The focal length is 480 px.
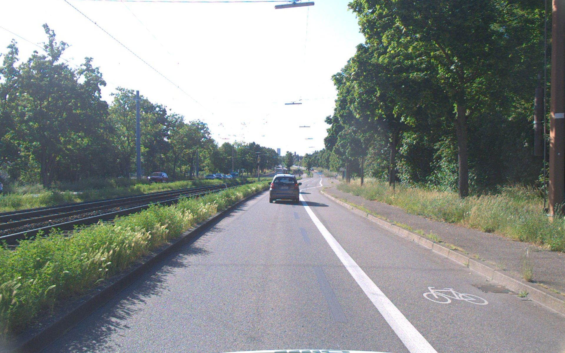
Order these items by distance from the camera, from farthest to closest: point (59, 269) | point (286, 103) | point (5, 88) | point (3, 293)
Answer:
point (286, 103) > point (5, 88) > point (59, 269) > point (3, 293)

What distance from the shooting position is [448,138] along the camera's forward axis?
32440 millimetres

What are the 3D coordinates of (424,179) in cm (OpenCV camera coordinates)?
(1051, 45, 3634)

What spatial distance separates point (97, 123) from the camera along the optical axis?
3554 cm

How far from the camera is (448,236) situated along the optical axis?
1131 centimetres

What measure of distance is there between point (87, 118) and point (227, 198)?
19.4 metres

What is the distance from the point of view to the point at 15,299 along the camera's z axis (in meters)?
4.13

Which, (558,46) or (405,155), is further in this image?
(405,155)

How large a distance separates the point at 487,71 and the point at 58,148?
3069 cm

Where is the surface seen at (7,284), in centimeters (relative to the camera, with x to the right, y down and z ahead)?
(-234, 88, 397)

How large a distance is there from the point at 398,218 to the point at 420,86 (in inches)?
175

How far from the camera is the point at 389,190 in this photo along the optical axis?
28161 mm

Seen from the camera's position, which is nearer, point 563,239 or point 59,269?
point 59,269

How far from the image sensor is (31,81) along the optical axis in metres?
30.0

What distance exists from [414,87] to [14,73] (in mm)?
25549

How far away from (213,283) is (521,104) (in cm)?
1317

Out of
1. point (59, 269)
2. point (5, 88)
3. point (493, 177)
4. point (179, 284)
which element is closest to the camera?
point (59, 269)

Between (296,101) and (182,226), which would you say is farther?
(296,101)

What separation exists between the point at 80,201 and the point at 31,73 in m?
13.1

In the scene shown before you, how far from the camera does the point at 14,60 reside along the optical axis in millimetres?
30009

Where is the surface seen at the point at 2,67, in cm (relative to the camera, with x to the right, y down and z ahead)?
(-1755, -622, 2929)

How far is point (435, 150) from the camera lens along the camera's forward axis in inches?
1369

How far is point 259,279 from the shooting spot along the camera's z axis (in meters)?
6.90
